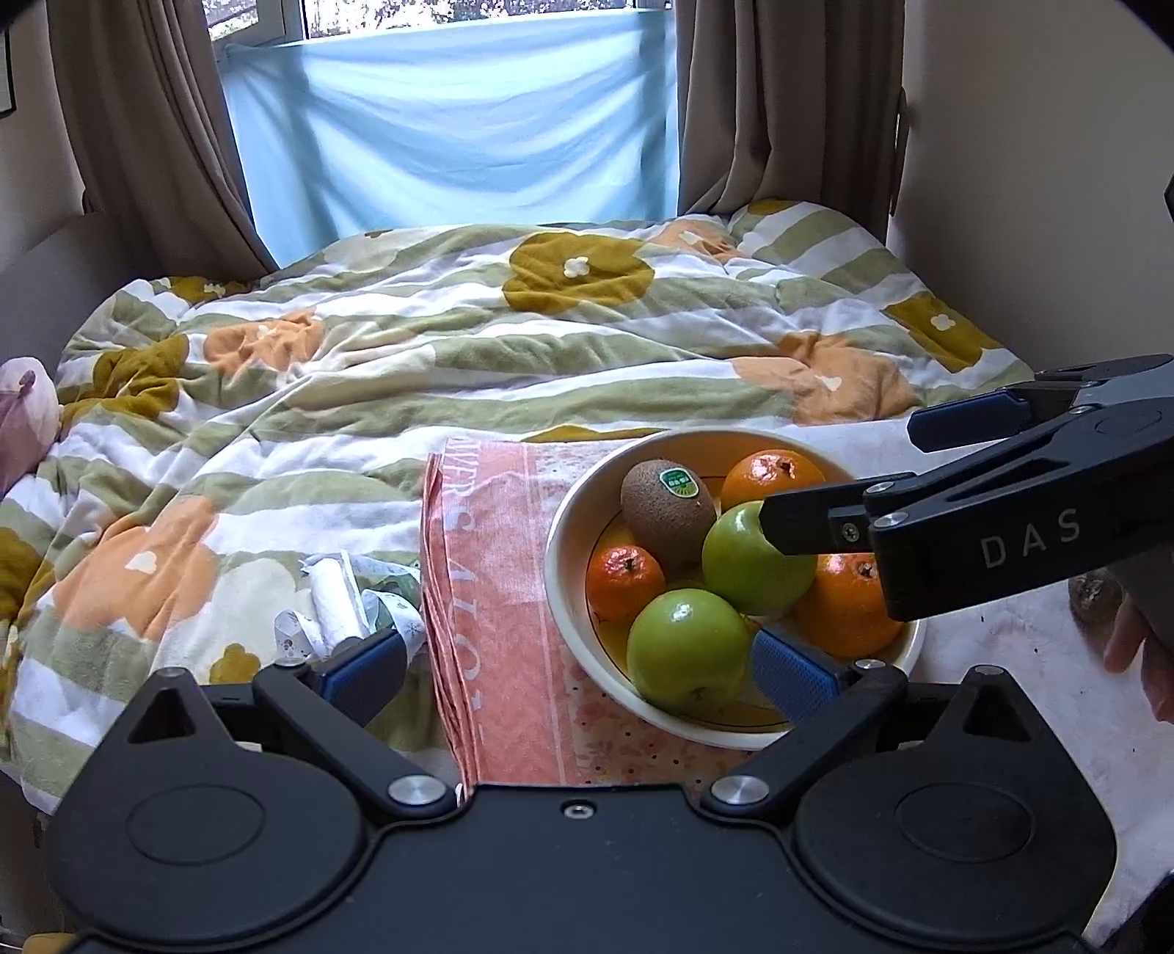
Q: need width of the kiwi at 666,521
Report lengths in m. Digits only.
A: 0.046
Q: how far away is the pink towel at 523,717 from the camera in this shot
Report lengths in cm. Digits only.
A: 24.5
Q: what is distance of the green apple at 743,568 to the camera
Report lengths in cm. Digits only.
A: 22.4
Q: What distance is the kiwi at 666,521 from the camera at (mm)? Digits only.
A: 273
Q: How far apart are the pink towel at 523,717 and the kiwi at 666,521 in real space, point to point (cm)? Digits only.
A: 11.9
